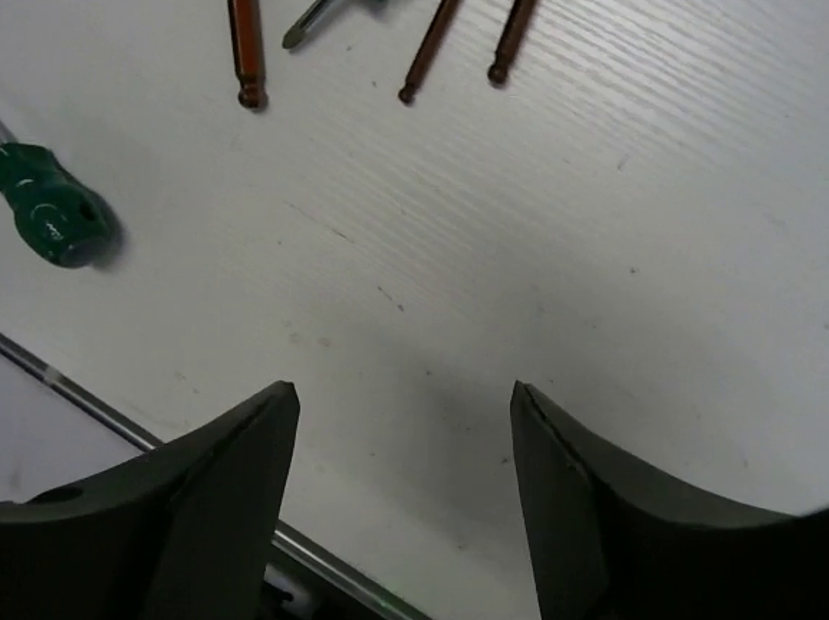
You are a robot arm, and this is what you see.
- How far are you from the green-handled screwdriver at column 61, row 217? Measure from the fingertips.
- About 19.6 centimeters straight-line.
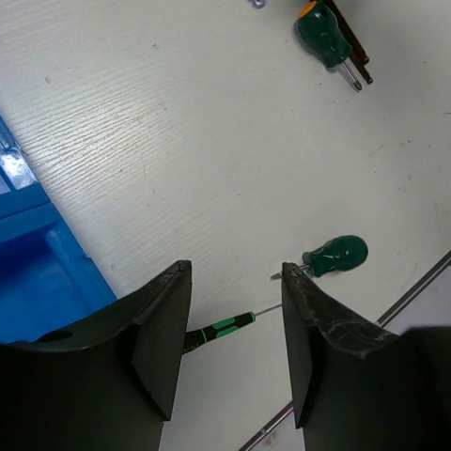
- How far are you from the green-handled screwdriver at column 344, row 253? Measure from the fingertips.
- About 22.3 centimeters straight-line.
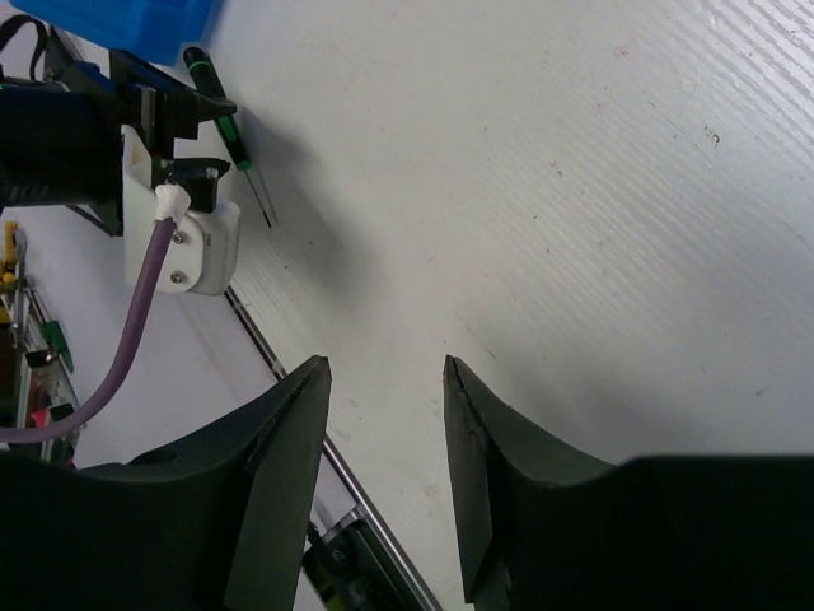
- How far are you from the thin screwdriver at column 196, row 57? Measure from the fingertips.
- About 33.6 centimeters straight-line.
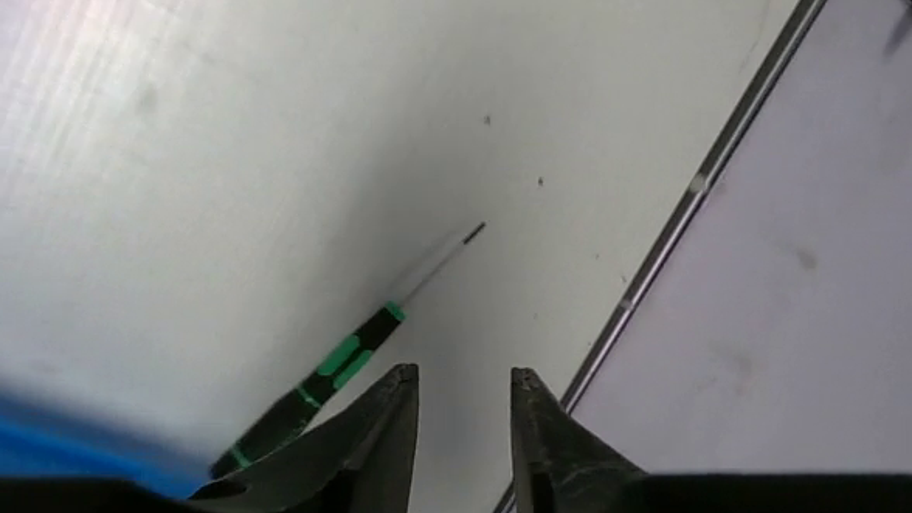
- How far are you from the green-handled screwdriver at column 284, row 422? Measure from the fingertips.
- About 12.5 centimeters straight-line.
